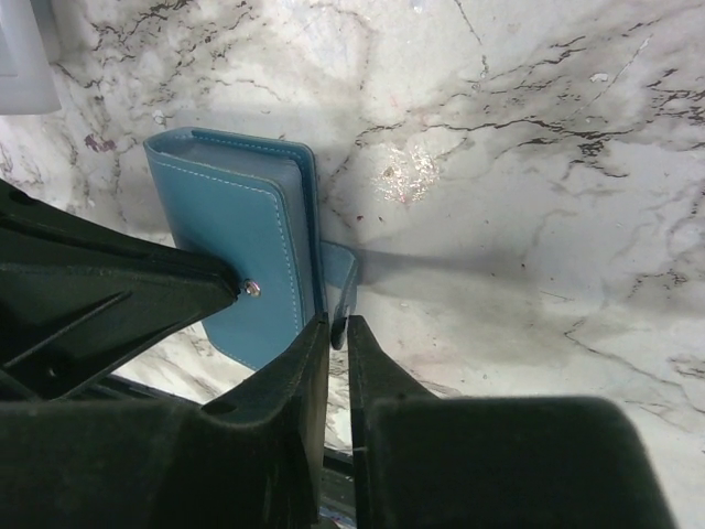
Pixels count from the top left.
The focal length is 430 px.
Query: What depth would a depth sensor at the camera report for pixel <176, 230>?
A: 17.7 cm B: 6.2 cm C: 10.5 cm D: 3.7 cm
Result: A
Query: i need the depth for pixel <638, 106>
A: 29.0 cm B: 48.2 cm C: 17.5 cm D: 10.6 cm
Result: D
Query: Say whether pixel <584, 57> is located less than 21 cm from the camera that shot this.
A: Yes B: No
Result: A
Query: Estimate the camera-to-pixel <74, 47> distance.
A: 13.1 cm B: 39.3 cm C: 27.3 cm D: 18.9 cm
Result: D
